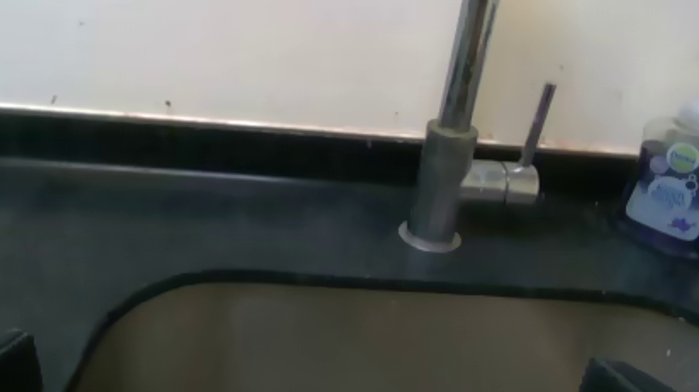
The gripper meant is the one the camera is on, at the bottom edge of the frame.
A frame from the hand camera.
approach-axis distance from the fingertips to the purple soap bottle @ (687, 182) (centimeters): 31.1
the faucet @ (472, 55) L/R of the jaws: right
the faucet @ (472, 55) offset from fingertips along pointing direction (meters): 0.290
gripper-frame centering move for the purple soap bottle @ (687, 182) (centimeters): right 28.9 and down 12.9
